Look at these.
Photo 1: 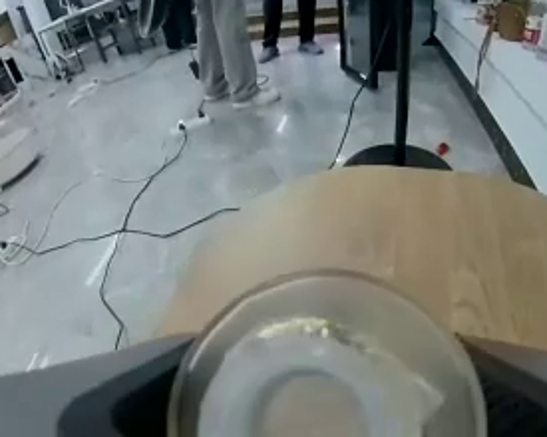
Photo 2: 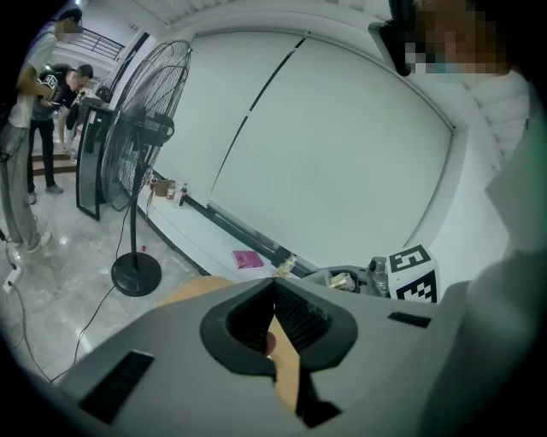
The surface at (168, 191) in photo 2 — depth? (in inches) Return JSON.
{"answer_in": 41.0}
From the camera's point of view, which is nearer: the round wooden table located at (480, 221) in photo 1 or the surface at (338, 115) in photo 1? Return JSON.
{"answer": "round wooden table located at (480, 221) in photo 1"}
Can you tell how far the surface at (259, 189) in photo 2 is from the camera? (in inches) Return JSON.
{"answer_in": 38.8}
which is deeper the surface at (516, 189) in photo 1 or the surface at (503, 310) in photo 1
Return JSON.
{"answer": "surface at (516, 189) in photo 1"}
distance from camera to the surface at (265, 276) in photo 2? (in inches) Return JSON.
{"answer_in": 38.2}
